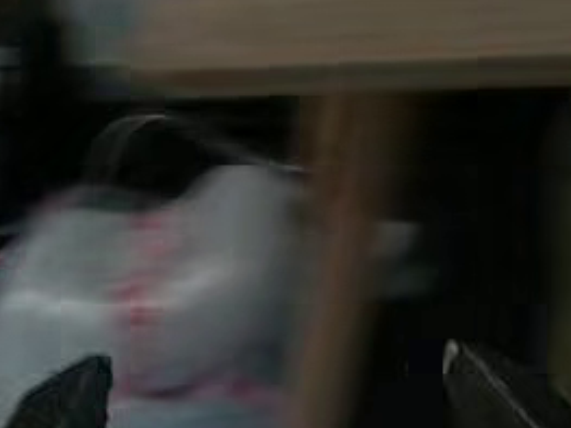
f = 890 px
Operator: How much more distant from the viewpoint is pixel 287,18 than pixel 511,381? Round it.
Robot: 36cm.
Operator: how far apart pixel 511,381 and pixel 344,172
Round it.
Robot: 48cm.
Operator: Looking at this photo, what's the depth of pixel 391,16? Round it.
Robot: 45cm.
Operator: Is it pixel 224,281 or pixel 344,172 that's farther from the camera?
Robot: Pixel 224,281.
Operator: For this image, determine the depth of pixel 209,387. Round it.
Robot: 105cm.
